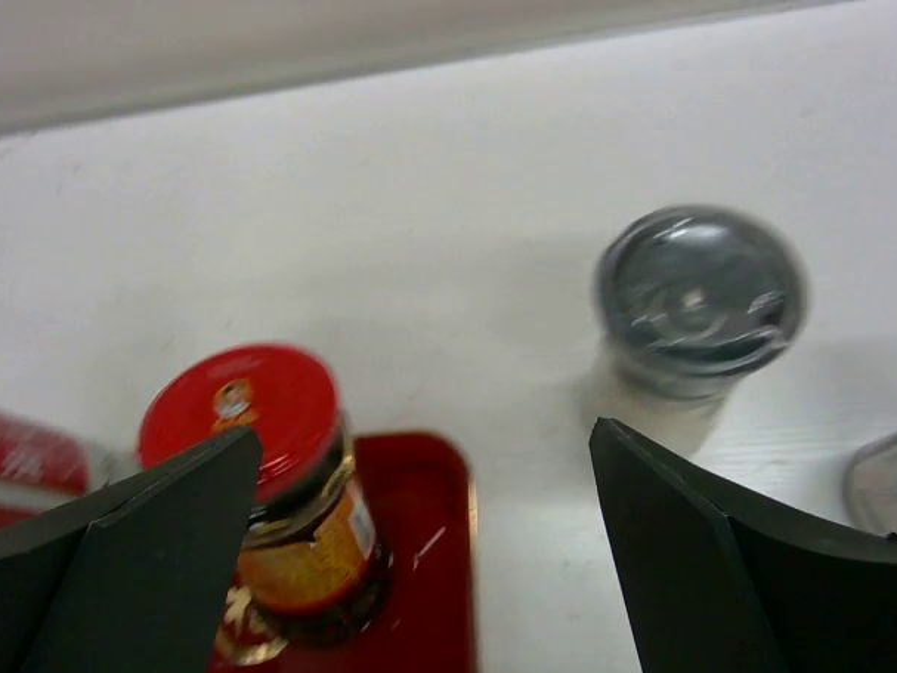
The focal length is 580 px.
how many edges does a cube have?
12 edges

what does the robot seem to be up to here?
it seems to be picking up or placing a jar with its gripper.

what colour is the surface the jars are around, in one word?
white

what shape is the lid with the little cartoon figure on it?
round and flat

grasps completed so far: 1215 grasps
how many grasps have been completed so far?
1215 grasps

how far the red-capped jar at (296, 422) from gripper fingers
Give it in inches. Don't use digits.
two inches

